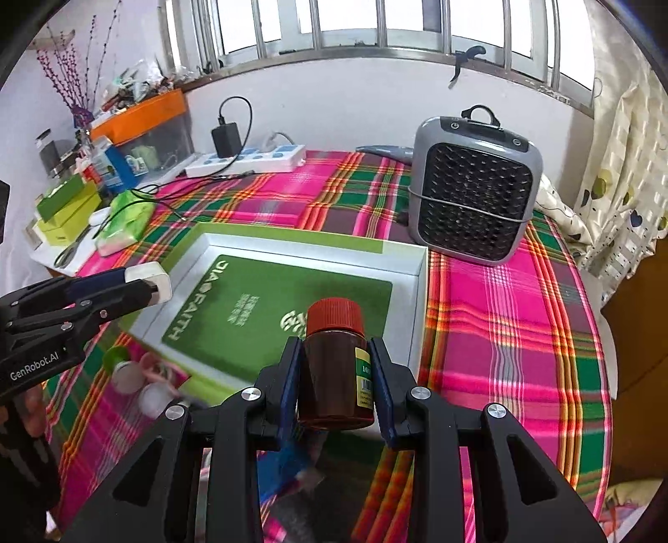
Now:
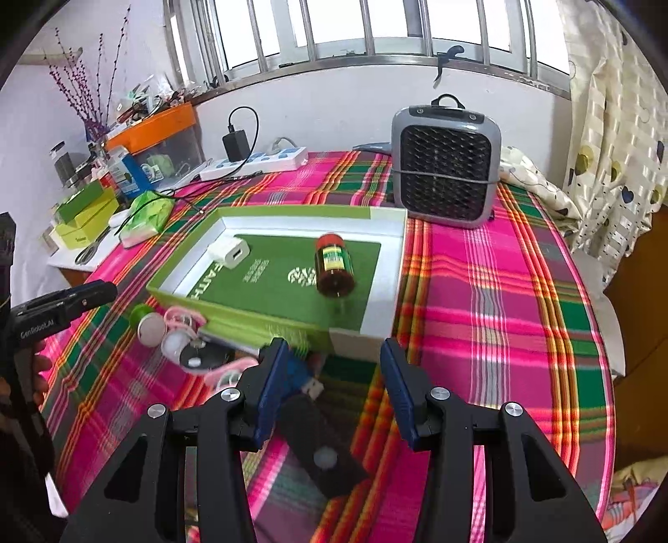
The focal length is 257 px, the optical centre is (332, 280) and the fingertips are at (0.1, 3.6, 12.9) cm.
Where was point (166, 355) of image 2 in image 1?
[145, 413]
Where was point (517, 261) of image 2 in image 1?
[537, 309]
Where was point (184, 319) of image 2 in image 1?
[162, 369]
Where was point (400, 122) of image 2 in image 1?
[428, 136]
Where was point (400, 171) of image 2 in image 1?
[421, 196]
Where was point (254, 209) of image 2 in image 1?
[243, 226]
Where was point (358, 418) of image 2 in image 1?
[362, 502]
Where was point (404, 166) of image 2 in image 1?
[427, 190]
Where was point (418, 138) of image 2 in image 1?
[449, 160]
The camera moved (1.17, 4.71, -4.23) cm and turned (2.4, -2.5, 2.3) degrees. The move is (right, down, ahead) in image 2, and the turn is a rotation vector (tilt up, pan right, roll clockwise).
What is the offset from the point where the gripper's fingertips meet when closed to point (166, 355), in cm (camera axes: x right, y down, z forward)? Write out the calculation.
Match in image 1: (145, 413)
Lens distortion: too large to triangulate
Estimated depth: about 17.8 cm
Right of the camera: about -14.1 cm
Down from the camera: about 6.3 cm
Offset = (right, down, depth) - fingertips = (-14.1, 6.3, 17.8) - (0.1, 3.6, 12.9) = (-14.2, 2.7, 4.9) cm
Between the fingers? no
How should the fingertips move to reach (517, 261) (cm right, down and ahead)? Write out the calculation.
Match in image 1: (537, 309)
Lens distortion: too large to triangulate
Estimated depth: about 21.8 cm
Right of the camera: about 19.4 cm
Down from the camera: about -2.0 cm
Offset = (right, down, depth) - fingertips = (19.4, -2.0, 21.8) - (0.1, 3.6, 12.9) = (19.3, -5.6, 8.9) cm
Between the fingers? no
